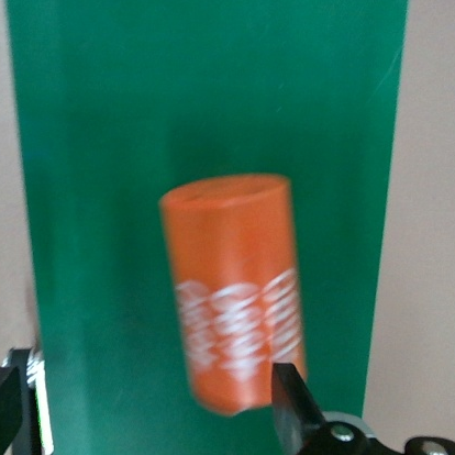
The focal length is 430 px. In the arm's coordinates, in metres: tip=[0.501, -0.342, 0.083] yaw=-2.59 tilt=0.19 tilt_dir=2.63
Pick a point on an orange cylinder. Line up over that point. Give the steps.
Orange cylinder: pixel (235, 290)
Going straight down, the gripper lands at: (147, 344)
Offset right in the image ~ 0.033 m
Offset up in the image ~ 0.034 m
Image right, in the arm's axes = (cos(yaw), sin(yaw)) = (cos(-2.59), sin(-2.59)) = (-0.852, -0.524)
Image up, in the arm's axes = (-sin(yaw), cos(yaw)) = (0.524, -0.852)
Move = offset right * image right + offset up * image up = 0.033 * (-0.852, -0.524) + 0.034 * (0.524, -0.852) = (-0.010, -0.046) m
Target = tip + move = (0.501, -0.342) + (-0.010, -0.046) = (0.491, -0.388) m
Length of the move = sqrt((-0.010)**2 + (-0.046)**2) = 0.047 m
Lined up to begin with (within 0.02 m)? 0.047 >= 0.02, so no
